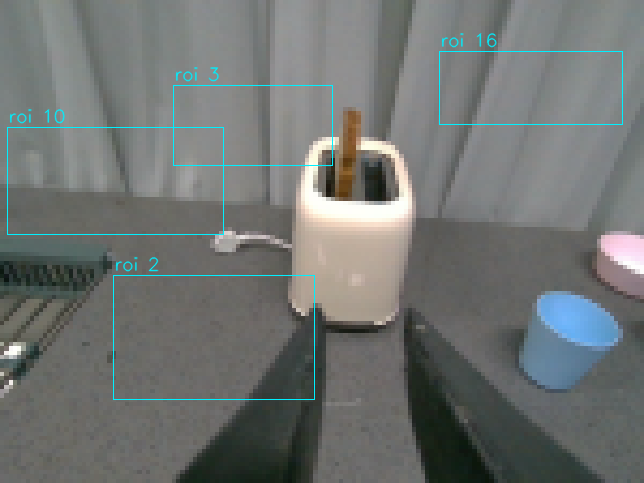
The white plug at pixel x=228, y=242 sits 59 centimeters from the camera.
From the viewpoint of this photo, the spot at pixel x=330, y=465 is 35 centimeters away.
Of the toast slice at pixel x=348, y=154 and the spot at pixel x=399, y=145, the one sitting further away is the spot at pixel x=399, y=145.
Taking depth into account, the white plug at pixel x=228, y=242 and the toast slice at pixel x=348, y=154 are 27 centimeters apart.
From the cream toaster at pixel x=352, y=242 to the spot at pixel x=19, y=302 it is 50 centimeters.
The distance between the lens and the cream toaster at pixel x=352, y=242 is 40 centimeters.
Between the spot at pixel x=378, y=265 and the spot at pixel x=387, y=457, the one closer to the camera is the spot at pixel x=387, y=457.
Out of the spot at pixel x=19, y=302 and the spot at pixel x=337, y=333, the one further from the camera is the spot at pixel x=19, y=302.
